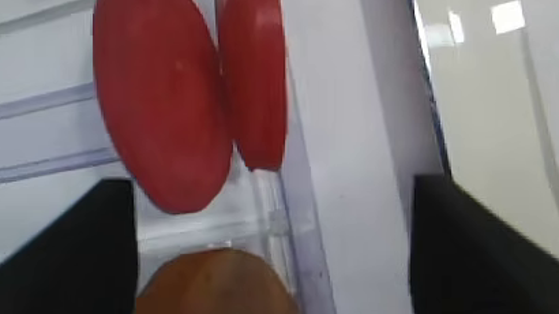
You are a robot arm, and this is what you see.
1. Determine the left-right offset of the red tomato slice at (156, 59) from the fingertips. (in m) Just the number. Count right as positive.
-0.04
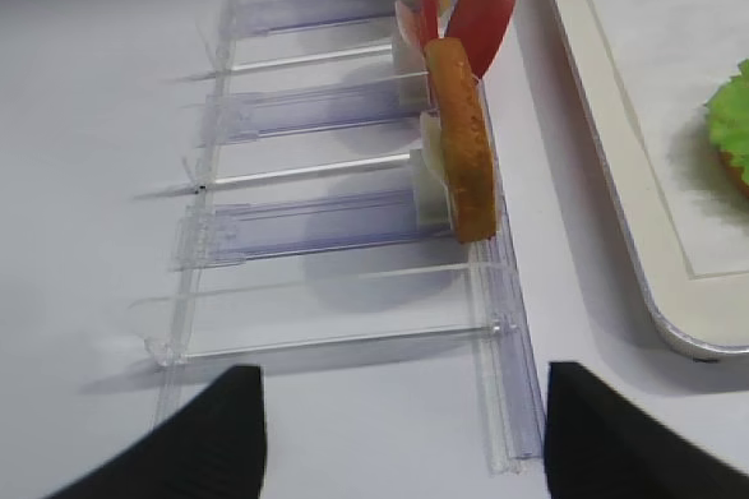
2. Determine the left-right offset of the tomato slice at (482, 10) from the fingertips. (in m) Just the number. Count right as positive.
0.05
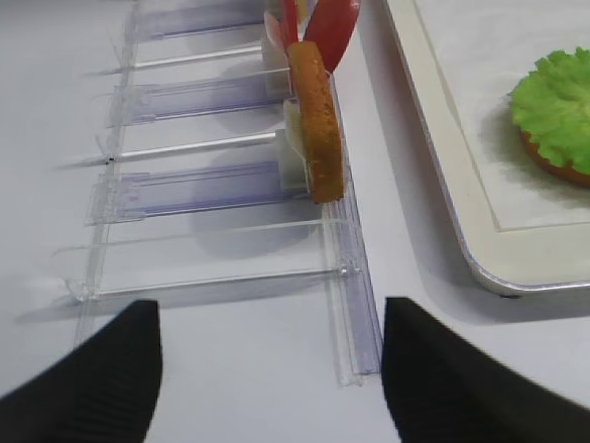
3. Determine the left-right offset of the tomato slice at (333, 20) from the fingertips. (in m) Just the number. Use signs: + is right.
0.05
